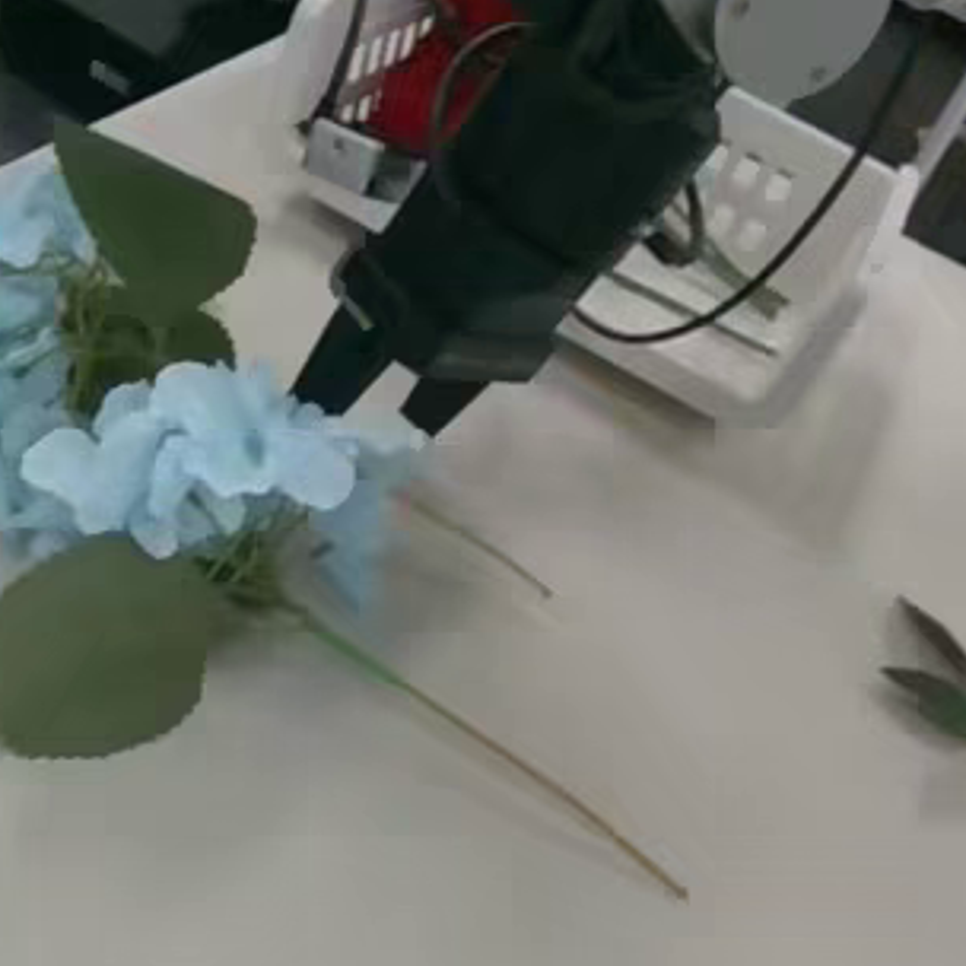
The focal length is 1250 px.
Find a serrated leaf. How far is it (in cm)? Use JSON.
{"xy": [93, 649], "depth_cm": 44.1}
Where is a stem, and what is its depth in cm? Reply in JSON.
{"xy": [347, 649], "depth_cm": 51.7}
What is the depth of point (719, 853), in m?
0.512
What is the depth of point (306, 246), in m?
0.738
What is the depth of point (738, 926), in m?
0.488
